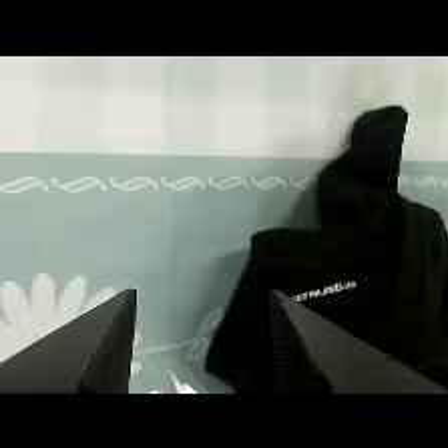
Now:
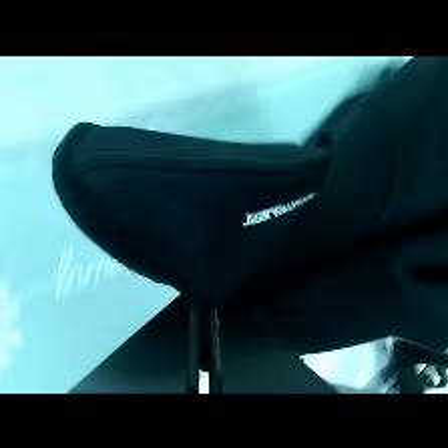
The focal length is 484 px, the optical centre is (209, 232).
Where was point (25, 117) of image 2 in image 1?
[219, 127]
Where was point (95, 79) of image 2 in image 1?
[311, 104]
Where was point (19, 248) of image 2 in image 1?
[155, 287]
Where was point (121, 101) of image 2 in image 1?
[328, 141]
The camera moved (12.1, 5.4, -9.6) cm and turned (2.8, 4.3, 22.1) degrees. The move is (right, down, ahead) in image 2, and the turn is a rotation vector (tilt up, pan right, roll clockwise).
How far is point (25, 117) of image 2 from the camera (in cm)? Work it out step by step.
Same point in image 1: (219, 127)
Lens distortion: small
Corrected for the turn = (219, 127) rotated by (-2.8, -4.3, -22.1) degrees = (148, 161)
Parallax in x = 148 - 25 = 123 px
Pixels from centre = 148 - 209 = -61 px
Depth = (focal length * move right - pixels from centre * move ahead) / parallax = (484 * 12.1 - (-61) * (-9.6)) / 123 = (5856.4 - 585.6) / 123 = 5270.8 / 123 = 42.9 cm
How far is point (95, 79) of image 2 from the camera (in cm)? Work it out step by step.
Same point in image 1: (311, 104)
Lens distortion: small
Corrected for the turn = (311, 104) rotated by (-2.8, -4.3, -22.1) degrees = (224, 108)
Parallax in x = 224 - 95 = 129 px
Pixels from centre = 224 - 209 = 15 px
Depth = (focal length * move right - pixels from centre * move ahead) / parallax = (484 * 12.1 - 15 * (-9.6)) / 129 = (5856.4 - (-144)) / 129 = 6000.4 / 129 = 46.5 cm
